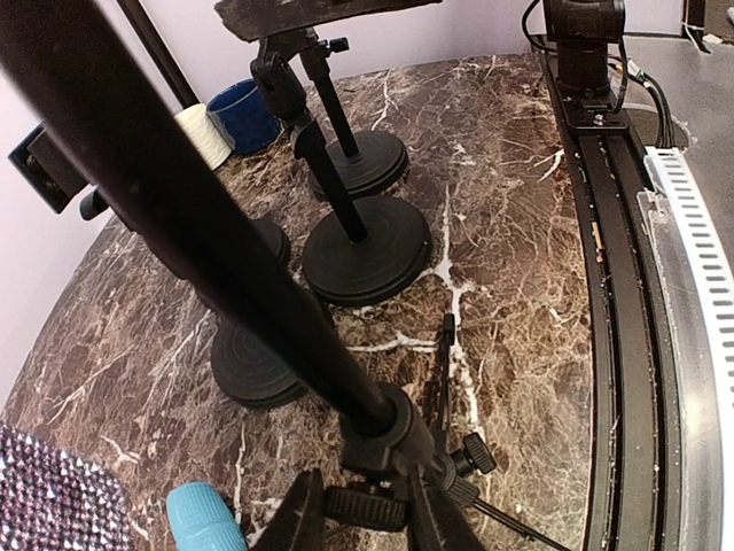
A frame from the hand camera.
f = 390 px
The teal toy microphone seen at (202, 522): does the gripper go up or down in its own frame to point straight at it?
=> down
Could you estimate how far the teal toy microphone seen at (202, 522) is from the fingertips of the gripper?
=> about 6.8 in
